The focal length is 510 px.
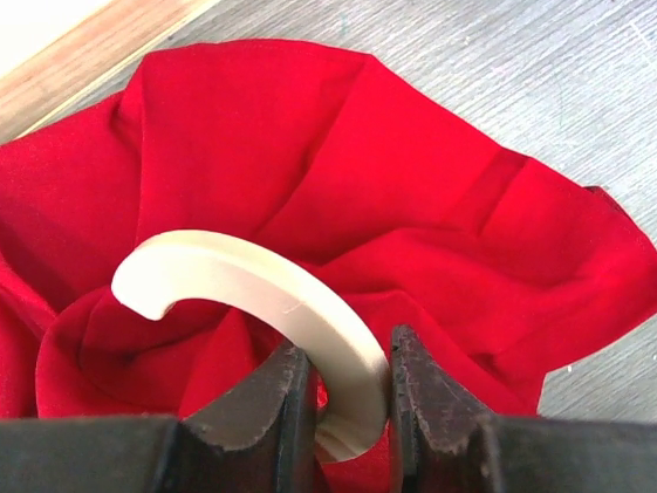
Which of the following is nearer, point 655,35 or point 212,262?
point 212,262

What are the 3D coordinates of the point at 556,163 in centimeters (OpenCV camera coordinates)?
(12.6, -4.6, 27.4)

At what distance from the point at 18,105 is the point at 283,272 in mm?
207

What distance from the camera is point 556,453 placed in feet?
0.110

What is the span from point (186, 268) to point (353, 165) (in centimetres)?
15.0

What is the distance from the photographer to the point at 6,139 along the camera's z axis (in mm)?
268

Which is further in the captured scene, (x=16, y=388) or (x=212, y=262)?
(x=16, y=388)

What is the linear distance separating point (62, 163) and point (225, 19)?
11.3 cm

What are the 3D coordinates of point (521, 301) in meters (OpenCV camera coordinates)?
(0.093, 0.026, 0.238)

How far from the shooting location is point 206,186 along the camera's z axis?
10.26 inches

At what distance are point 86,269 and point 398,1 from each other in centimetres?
21.7

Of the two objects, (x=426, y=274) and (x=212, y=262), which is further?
(x=426, y=274)

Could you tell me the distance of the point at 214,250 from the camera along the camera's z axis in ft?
0.389

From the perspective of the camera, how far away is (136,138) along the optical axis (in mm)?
262

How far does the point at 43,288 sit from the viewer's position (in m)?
0.260

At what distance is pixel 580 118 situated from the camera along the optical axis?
0.897 feet

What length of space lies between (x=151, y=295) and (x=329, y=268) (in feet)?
0.397

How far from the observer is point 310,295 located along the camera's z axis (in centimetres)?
11.4

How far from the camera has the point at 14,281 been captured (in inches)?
10.08

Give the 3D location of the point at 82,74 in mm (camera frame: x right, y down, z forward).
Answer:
(-123, -86, 261)

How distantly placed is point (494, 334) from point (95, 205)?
20.9 centimetres
